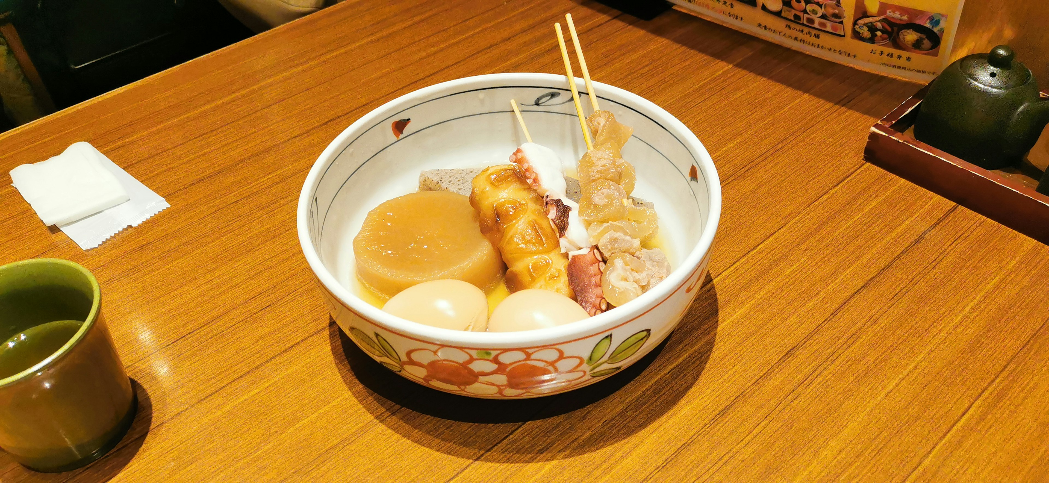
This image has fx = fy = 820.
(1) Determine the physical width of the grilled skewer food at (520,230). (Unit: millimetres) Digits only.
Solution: 30
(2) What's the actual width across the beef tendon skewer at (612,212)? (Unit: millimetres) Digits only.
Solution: 36
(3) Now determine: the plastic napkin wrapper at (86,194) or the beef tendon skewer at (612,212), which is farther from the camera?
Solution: plastic napkin wrapper
